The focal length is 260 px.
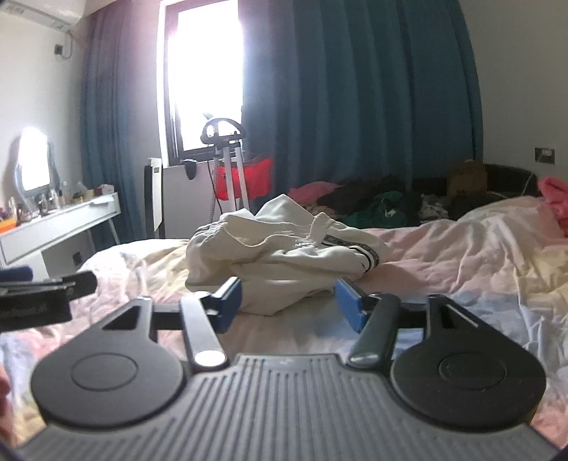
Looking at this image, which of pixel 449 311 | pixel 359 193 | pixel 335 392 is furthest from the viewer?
pixel 359 193

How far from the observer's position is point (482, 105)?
1.386m

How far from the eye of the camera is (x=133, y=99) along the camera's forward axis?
175.3 cm

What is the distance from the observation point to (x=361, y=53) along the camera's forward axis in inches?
56.73

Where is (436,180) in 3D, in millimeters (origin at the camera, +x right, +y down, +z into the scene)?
(954, -277, 1517)

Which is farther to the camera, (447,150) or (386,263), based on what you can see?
(447,150)

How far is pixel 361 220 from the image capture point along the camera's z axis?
1207 mm

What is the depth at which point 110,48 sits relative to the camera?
5.373 ft

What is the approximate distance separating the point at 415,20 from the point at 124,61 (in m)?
2.355

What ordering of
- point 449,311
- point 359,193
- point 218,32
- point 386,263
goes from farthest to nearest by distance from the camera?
1. point 218,32
2. point 359,193
3. point 386,263
4. point 449,311

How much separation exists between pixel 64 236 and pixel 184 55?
161.6 cm

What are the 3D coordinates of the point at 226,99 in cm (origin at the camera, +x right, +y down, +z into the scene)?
(-46.2, -90.8, 176.1)

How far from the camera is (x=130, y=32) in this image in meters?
1.608

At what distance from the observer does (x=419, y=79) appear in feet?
4.703

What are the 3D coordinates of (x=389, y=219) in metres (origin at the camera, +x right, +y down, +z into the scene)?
(0.455, -0.019, 1.151)

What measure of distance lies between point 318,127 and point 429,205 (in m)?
0.834

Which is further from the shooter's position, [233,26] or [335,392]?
[233,26]

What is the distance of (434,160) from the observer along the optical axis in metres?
1.549

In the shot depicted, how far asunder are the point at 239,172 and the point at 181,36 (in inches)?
59.57

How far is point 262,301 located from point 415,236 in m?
0.378

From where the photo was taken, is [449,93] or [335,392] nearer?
[335,392]

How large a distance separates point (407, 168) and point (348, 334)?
4.895 feet

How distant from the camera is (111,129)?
1.779m
